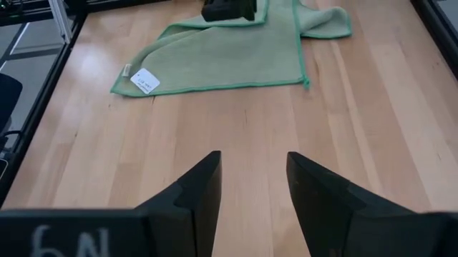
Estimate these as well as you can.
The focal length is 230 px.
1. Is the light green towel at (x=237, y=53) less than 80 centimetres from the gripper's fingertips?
Yes.
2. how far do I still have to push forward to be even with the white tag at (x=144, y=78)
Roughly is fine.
Estimated 34 centimetres.
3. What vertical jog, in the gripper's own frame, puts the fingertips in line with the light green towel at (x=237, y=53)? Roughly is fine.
Shift 4 centimetres up.
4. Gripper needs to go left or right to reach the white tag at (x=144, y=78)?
Left, no doubt.
